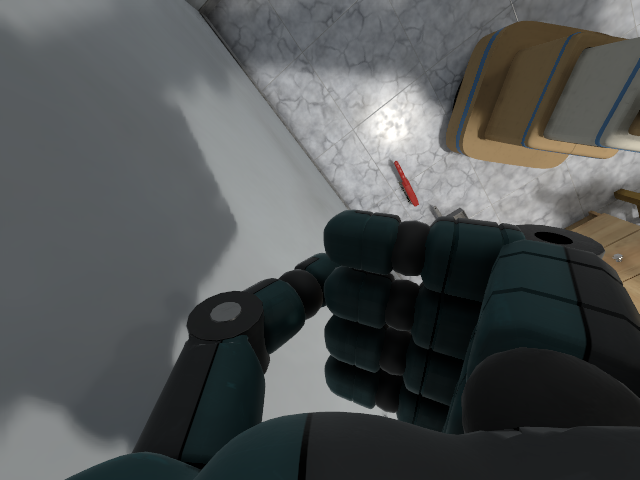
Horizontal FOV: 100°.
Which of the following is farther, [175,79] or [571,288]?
[175,79]

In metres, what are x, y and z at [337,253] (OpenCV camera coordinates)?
(0.007, 0.006, 0.111)

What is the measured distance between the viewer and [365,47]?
1.178 metres

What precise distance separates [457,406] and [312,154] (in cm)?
139.9

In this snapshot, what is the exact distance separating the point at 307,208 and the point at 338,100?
0.805m

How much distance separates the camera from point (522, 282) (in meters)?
0.062

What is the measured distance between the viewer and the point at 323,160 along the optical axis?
139.3 centimetres

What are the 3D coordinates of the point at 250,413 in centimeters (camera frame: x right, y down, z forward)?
(-2.2, 5.4, 8.3)

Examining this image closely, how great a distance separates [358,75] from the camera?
1.225m

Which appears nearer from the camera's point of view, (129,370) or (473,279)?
(473,279)

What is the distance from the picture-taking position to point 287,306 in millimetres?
126

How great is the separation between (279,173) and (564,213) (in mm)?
1722

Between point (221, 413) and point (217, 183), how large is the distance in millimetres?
351

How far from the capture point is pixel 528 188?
146.1cm

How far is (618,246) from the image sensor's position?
1.269m

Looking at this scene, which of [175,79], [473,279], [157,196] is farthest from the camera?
[175,79]

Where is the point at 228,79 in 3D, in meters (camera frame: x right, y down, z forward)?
(-0.282, -0.495, 0.821)

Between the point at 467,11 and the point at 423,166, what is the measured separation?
2.120 ft

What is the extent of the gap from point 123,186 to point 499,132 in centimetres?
126.8

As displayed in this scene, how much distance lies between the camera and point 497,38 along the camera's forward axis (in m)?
1.015

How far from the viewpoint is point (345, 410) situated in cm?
32.2

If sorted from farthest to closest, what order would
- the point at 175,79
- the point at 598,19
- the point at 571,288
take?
1. the point at 598,19
2. the point at 175,79
3. the point at 571,288

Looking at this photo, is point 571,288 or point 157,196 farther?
point 157,196
